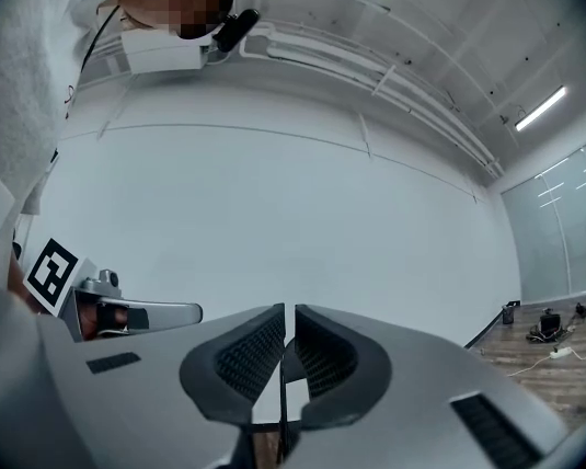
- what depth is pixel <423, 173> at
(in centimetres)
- That's 153.0 cm.
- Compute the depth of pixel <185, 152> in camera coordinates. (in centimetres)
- 98.1 cm.
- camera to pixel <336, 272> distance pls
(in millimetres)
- Its depth is about 999 mm.
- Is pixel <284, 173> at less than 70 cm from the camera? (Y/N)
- N
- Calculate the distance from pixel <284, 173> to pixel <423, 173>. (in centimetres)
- I get 161.8 cm.
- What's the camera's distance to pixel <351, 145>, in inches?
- Close to 53.0 in.
